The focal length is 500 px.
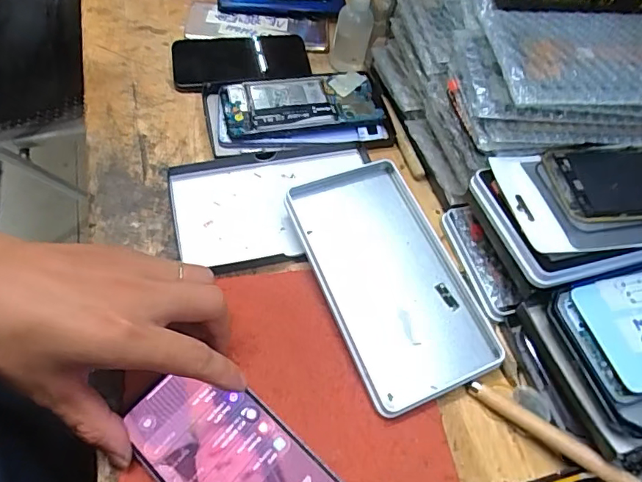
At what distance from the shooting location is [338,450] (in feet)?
1.08

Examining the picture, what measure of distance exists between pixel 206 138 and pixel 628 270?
35.2cm

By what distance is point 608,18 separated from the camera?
0.36 m

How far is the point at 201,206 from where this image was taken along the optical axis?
16.14 inches

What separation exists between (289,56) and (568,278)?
35.7 centimetres

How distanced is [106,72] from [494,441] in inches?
18.32

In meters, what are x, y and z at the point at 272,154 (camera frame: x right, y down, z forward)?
(-0.044, -0.080, 0.442)

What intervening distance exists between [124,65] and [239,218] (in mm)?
218

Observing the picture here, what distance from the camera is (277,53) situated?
0.53m

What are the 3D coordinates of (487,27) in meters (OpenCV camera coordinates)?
(0.118, -0.153, 0.340)

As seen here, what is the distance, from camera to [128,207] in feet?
1.33

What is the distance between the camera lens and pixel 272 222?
0.42m

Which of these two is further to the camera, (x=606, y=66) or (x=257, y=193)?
(x=257, y=193)

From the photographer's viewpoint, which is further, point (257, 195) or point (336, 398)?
point (257, 195)

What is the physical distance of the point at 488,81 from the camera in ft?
1.16

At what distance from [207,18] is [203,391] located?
0.40 metres

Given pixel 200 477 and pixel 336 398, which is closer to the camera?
pixel 200 477

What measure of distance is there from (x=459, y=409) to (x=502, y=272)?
110mm

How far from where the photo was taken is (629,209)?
1.128ft

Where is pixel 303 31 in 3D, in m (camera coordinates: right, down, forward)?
(-0.020, -0.240, 0.540)

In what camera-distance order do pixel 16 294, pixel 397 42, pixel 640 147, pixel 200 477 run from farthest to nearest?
pixel 397 42, pixel 640 147, pixel 200 477, pixel 16 294

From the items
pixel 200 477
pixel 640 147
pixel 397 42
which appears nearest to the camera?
pixel 200 477

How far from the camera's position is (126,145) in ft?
1.43
